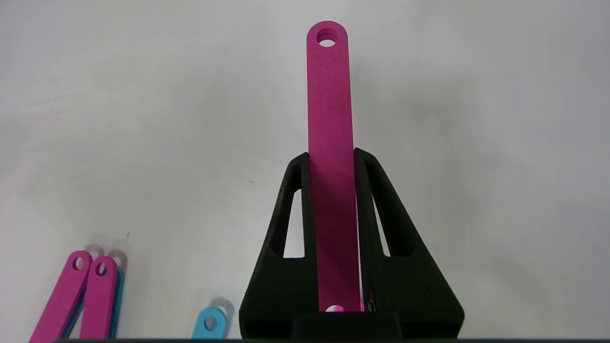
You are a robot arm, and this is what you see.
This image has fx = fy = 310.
Which of the two, the loose pink strip at [329, 95] or pixel [137, 314], is further from the camera? Answer: pixel [137, 314]
Depth of pixel [277, 154] from the viewer? [cm] Number only. Answer: 23.0
Between pixel [342, 115] and pixel [1, 183], which is nearer the lens? Answer: pixel [342, 115]
